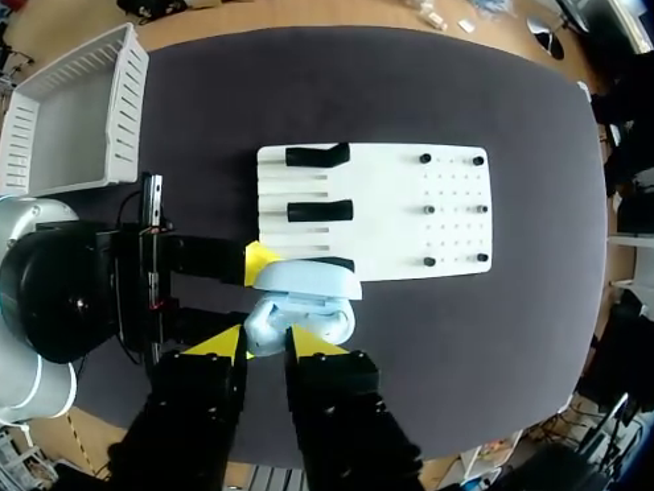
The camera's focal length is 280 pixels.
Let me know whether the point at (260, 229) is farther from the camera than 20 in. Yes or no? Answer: No
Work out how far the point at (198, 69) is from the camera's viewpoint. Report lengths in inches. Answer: 11.8 in
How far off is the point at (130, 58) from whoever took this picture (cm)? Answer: 24.3 cm
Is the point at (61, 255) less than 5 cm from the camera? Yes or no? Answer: No
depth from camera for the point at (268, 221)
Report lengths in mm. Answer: 311 mm
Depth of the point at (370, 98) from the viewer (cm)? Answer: 31.3 cm
